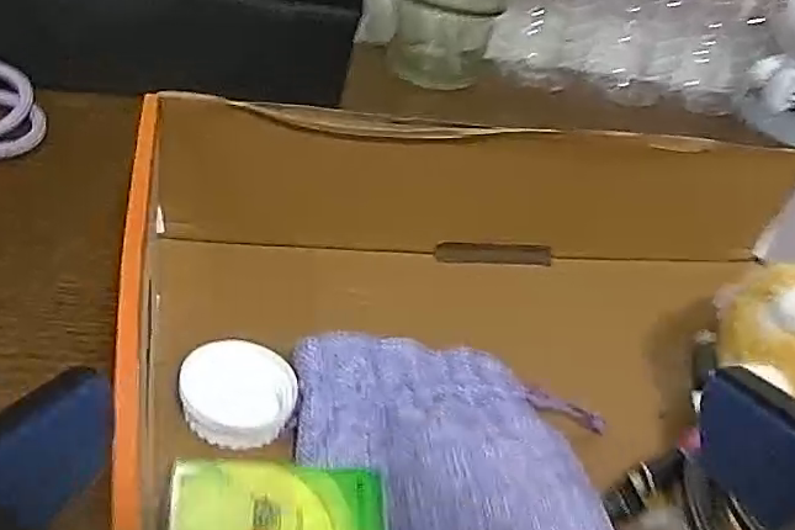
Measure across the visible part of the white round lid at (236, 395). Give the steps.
Real size ≈ 4.1 cm
Endpoints: (179, 395), (298, 395)
Apparent size = 298 − 179 = 119 px
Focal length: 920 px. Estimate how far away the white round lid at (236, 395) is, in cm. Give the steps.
Distance = focal length × real size / apparent size = 920 × 4.1 / 119 = 31.7 cm
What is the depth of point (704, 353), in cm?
34.6
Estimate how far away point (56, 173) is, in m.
0.41
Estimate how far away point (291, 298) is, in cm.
37.1
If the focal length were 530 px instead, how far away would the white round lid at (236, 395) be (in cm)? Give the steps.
Distance = focal length × real size / apparent size = 530 × 4.1 / 119 = 18.3 cm
